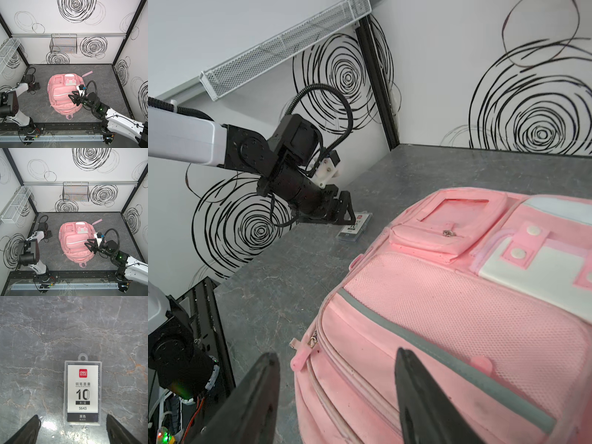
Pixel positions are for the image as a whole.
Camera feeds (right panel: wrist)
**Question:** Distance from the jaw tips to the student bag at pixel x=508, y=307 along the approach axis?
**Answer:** around 95 mm

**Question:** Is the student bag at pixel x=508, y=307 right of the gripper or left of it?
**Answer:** right

